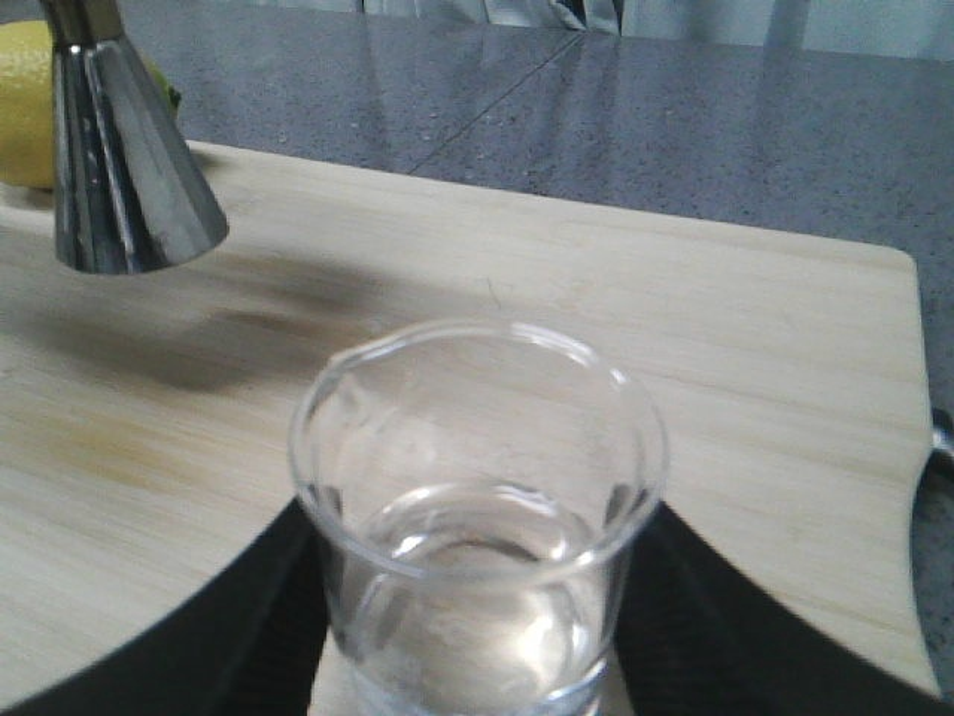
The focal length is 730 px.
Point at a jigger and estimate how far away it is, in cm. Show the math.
Position in the image: (137, 208)
Opposite edges: (129, 41), (144, 270)
Span in pixels = √((144 - 129)² + (270 - 41)²) = 229 px
Actual span ≈ 5.3 cm
Distance from the camera = focal length × actual span / span in pixels = 730 × 5.3 / 229 = 16.9 cm
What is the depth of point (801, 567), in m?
0.146
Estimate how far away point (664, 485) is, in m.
0.145
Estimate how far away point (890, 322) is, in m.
0.213
